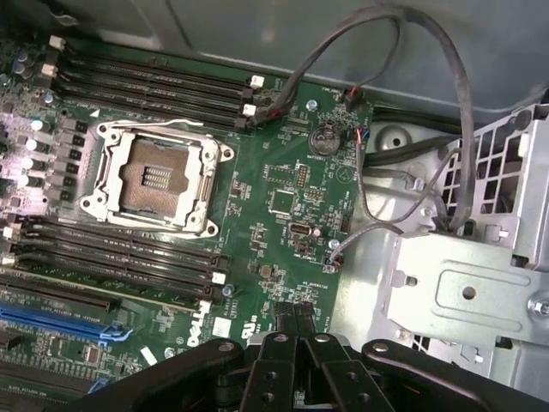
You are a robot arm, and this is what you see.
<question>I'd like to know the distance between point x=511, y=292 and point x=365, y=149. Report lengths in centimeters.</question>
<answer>Just about 12.8 centimeters.</answer>
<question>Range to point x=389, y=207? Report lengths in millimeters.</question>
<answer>That's 256 millimeters.</answer>
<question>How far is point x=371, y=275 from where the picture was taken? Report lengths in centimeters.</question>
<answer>About 25.4 centimeters.</answer>
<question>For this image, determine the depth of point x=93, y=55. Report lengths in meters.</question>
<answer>I'd estimate 0.247 meters.</answer>
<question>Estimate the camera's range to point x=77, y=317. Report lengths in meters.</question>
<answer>Estimated at 0.243 meters.</answer>
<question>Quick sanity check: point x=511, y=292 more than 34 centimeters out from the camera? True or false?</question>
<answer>false</answer>
